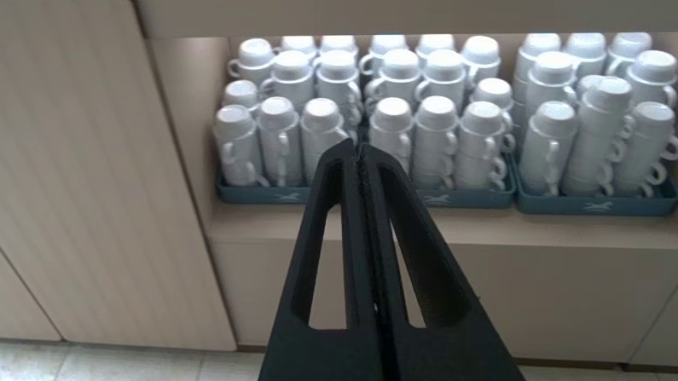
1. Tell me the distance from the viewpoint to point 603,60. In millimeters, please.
992 mm
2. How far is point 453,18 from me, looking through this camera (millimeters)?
649 mm
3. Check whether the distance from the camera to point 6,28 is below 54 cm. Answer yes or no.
no
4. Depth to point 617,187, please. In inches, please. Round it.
38 in
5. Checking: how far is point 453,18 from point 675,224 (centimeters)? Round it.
59 cm
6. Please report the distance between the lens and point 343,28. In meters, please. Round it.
0.67 m
